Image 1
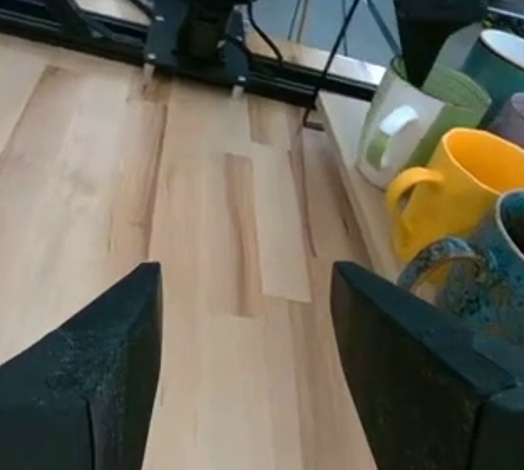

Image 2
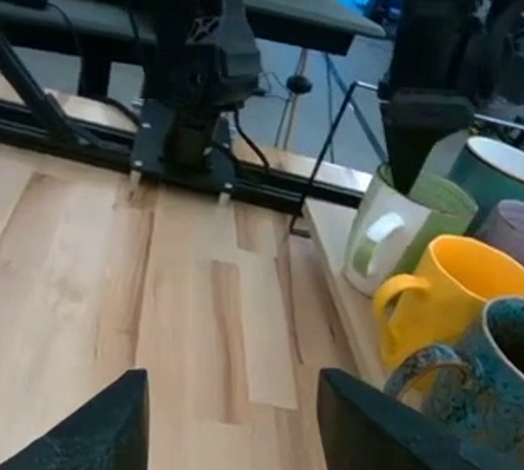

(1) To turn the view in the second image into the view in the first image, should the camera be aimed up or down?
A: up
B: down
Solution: B
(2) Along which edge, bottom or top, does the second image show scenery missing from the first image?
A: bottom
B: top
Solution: B
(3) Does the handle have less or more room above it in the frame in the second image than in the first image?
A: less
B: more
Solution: B
